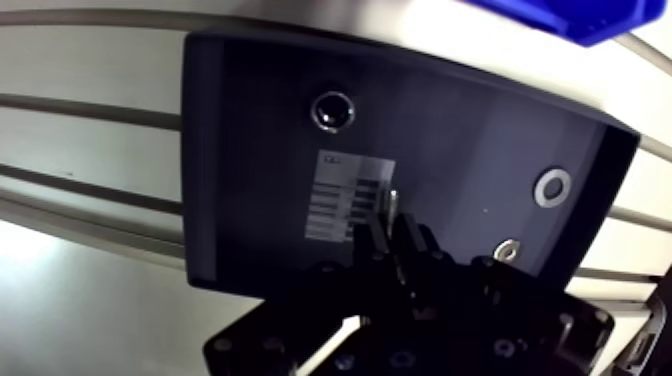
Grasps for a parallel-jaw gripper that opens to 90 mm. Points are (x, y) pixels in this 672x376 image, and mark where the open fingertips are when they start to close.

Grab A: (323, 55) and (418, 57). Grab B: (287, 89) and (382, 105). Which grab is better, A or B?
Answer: B

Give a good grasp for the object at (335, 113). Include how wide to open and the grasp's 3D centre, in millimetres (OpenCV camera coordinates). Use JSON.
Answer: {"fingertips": [[289, 106], [378, 103]], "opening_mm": 38, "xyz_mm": [5, -37, 161]}

